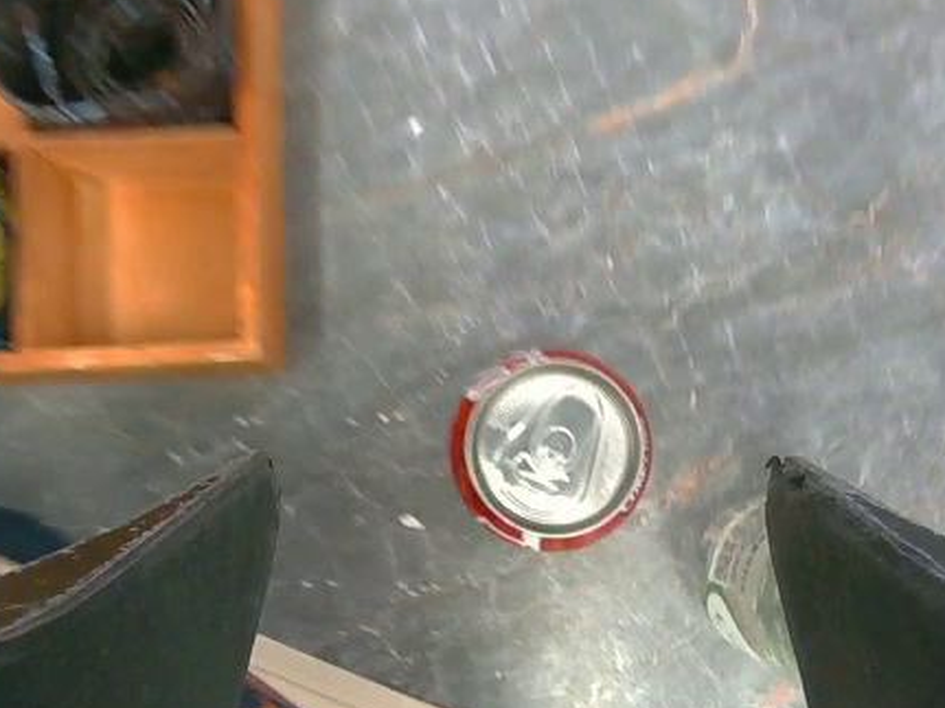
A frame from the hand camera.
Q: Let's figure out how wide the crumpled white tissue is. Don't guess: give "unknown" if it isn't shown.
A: unknown
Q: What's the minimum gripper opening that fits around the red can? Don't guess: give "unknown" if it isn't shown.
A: 0.063 m
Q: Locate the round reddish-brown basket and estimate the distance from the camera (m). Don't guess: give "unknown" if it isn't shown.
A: unknown
